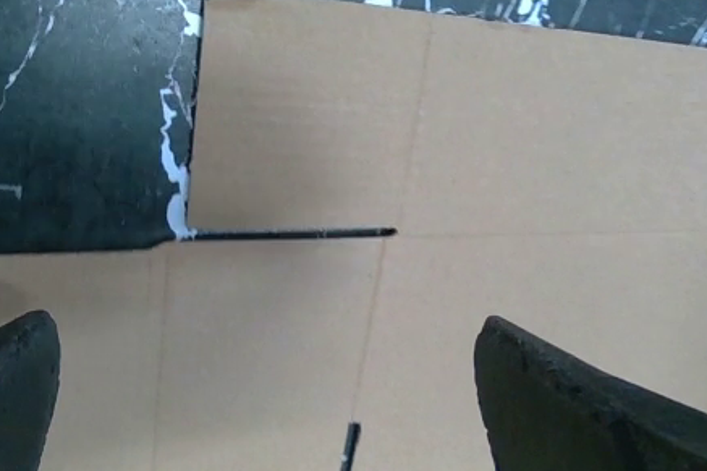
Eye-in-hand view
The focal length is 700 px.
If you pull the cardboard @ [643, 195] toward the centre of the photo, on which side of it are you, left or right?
left
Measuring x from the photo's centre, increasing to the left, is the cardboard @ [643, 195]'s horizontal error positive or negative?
negative
